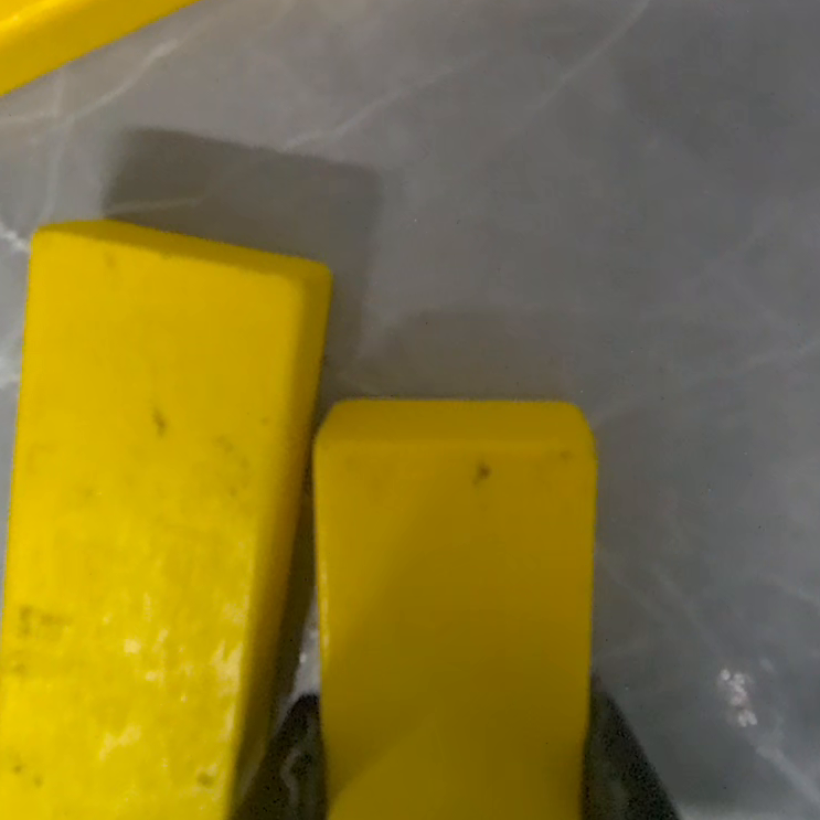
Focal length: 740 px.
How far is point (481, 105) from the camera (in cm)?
8.6
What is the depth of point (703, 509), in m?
0.092
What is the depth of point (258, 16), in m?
0.086
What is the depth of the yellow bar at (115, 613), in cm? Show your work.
Real size ≈ 3.1 cm
Opposite edges: (4, 603), (277, 628)
Size in pixels = √((277 - 4)² + (628 - 603)²) = 274 px
Distance = focal length × real size / size in pixels = 740 × 3.1 / 274 = 8.4 cm
